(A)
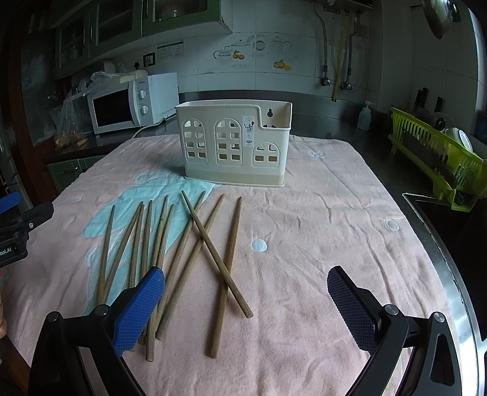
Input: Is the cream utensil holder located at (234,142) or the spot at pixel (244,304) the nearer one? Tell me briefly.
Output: I'd say the spot at pixel (244,304).
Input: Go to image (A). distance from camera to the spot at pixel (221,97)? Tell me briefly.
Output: I'd say 105.1 cm.
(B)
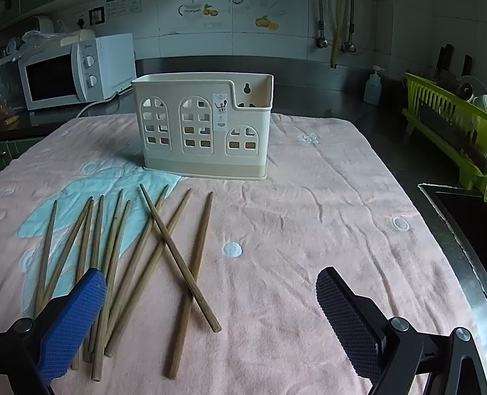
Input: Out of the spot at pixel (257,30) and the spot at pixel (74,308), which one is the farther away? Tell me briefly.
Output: the spot at pixel (257,30)
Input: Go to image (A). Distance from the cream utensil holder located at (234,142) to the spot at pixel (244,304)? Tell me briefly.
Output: Roughly 24.2 cm in a straight line.
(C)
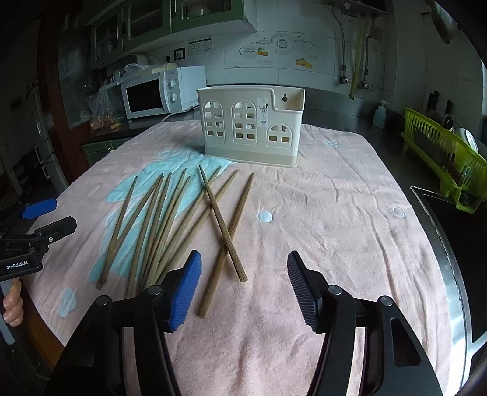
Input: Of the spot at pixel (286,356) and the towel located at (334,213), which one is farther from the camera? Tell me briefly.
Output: The farther one is the towel located at (334,213).
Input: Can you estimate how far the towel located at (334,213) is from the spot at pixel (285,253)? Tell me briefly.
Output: About 10.1 cm, straight-line.
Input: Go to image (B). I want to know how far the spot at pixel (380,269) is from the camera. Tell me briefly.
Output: I'd say 25.4 cm.
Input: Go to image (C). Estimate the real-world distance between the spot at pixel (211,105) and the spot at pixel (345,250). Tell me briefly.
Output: Looks like 31.6 cm.
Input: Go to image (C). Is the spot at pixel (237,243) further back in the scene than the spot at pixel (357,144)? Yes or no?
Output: No
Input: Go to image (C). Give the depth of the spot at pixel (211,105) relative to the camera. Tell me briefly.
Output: The spot at pixel (211,105) sits about 30.3 cm away.
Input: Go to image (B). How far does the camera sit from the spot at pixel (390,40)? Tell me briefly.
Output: The camera is 82.4 cm from the spot at pixel (390,40).
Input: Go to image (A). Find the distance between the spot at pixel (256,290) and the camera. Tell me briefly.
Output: Roughly 19.6 cm from the viewpoint.
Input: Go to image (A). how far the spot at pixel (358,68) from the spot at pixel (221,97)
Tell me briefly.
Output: roughly 82.2 cm
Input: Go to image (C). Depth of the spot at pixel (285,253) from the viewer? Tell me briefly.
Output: 19.8 cm or so.
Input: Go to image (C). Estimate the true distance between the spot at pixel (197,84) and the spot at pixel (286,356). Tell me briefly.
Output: roughly 114.1 cm
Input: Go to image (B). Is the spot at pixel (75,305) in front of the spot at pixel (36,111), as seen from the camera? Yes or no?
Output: Yes
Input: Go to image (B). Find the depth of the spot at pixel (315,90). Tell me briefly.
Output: The spot at pixel (315,90) sits about 102.2 cm away.
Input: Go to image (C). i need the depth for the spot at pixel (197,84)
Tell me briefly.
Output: About 86.2 cm.
